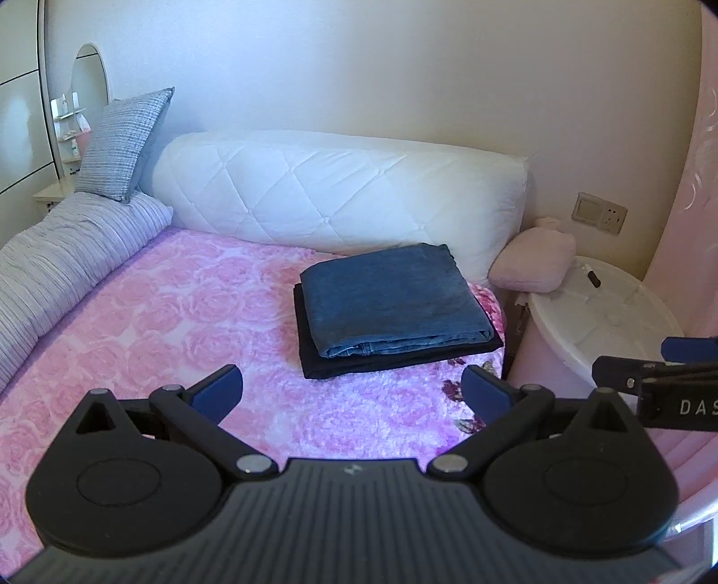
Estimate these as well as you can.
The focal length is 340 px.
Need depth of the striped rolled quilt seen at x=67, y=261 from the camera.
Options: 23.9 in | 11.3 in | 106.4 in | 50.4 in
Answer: 23.9 in
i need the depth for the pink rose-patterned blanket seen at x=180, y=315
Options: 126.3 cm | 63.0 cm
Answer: 63.0 cm
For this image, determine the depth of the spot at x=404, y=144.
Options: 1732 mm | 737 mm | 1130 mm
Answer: 737 mm
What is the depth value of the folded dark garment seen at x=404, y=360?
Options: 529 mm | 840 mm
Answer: 529 mm
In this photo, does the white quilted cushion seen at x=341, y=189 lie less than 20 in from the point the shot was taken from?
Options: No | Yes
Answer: No
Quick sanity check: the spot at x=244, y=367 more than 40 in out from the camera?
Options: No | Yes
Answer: No
